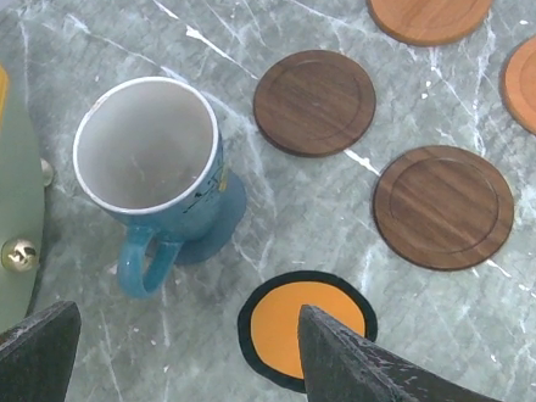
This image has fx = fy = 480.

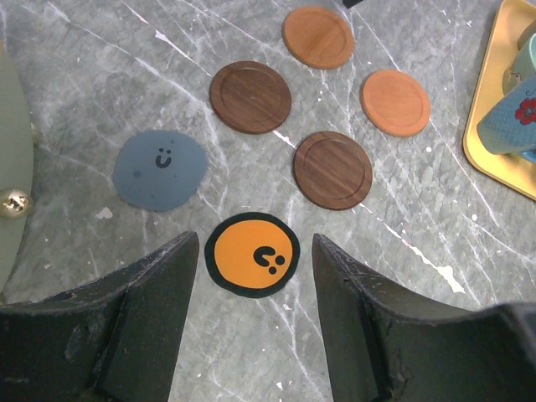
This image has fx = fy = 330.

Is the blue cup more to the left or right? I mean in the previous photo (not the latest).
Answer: left
